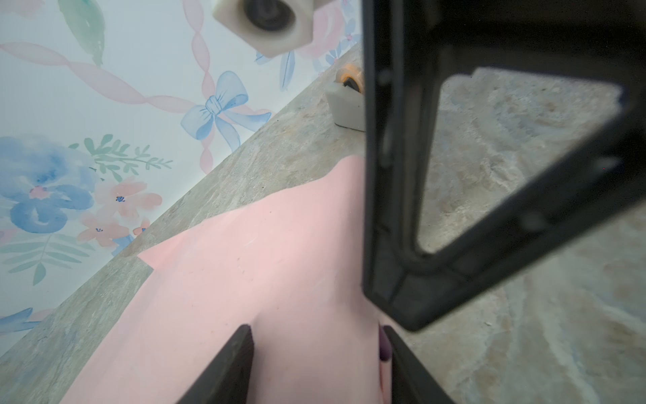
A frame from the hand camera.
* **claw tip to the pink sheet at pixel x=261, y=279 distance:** 3.4 cm
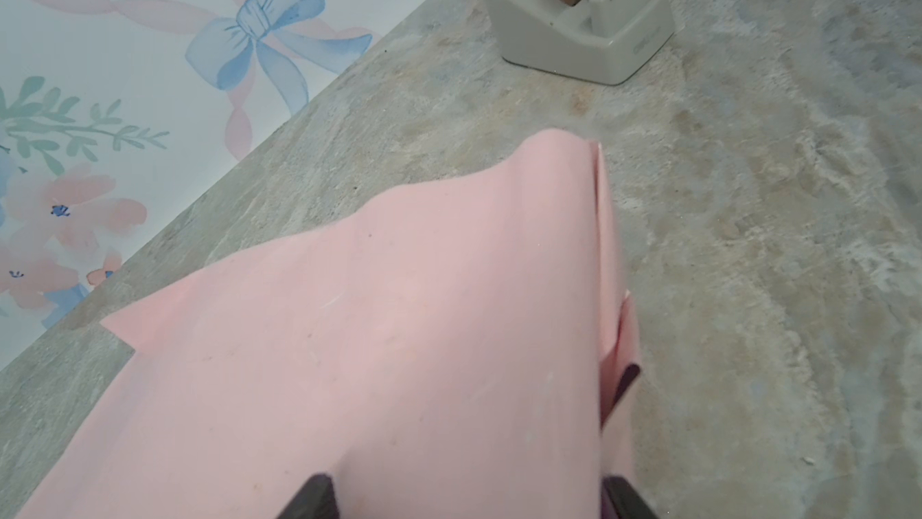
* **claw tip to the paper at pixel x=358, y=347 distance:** 4.2 cm
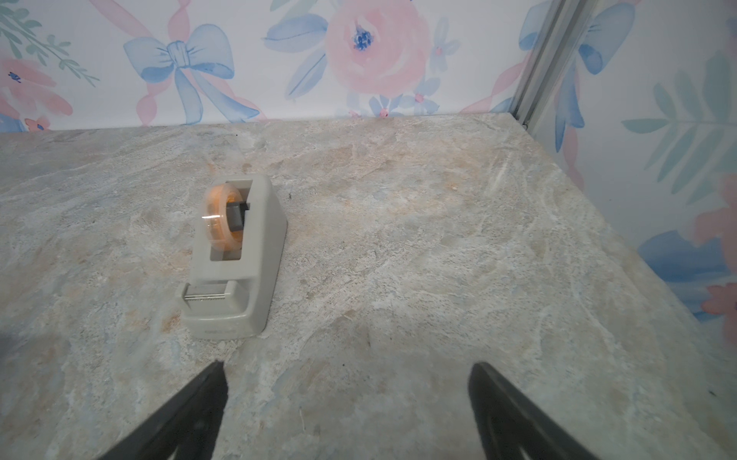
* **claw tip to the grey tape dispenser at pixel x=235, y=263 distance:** 13.0 cm
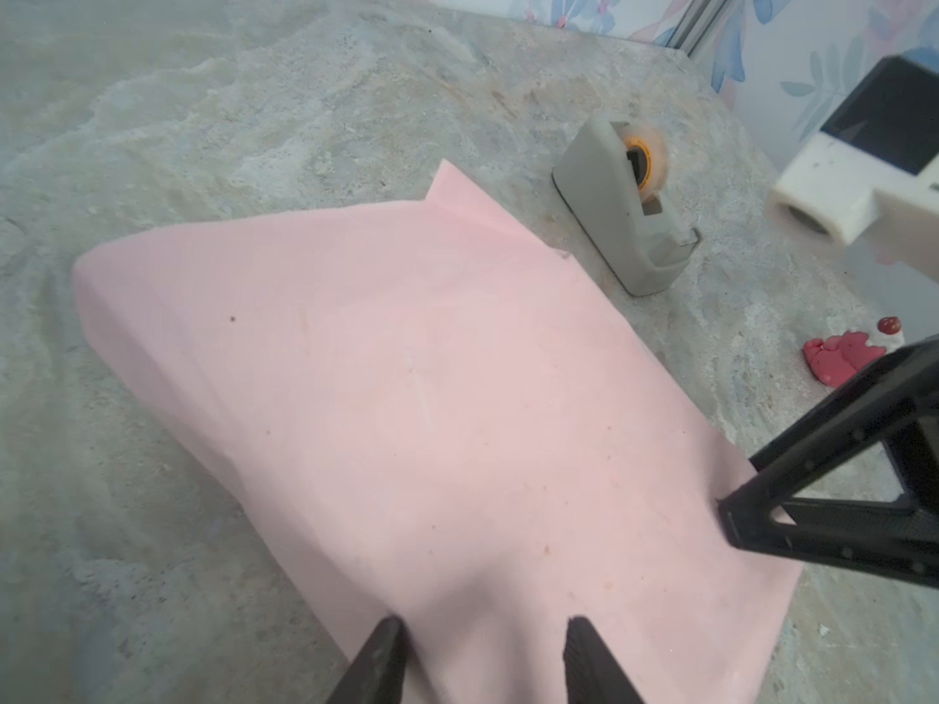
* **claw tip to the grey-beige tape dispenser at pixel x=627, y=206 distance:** 27.0 cm
